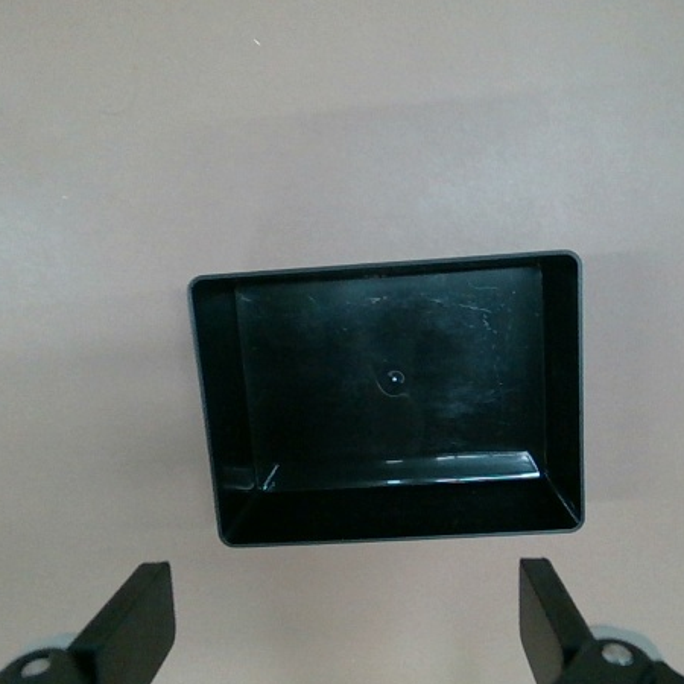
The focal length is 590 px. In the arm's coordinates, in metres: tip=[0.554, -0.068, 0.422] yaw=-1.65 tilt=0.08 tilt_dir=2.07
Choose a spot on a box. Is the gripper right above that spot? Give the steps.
Box: at (395, 514)
Where the gripper would land: (400, 346)
Offset right in the picture ≈ -0.004 m
Offset up in the picture ≈ -0.154 m
Picture right, in the arm's axes = (cos(yaw), sin(yaw)) = (cos(-1.65), sin(-1.65)) = (-0.079, -0.997)
Picture up, in the arm's axes = (-sin(yaw), cos(yaw)) = (0.997, -0.079)
Move = offset right × picture right + offset up × picture up = -0.004 × (-0.079, -0.997) + (-0.154) × (0.997, -0.079) = (-0.153, 0.016) m
New position = tip + move = (0.554, -0.068) + (-0.153, 0.016) = (0.401, -0.052) m
Length of the move = √((-0.153)² + 0.016²) = 0.154 m
Lined up (within 0.02 m)? 0.154 ≥ 0.02, so no
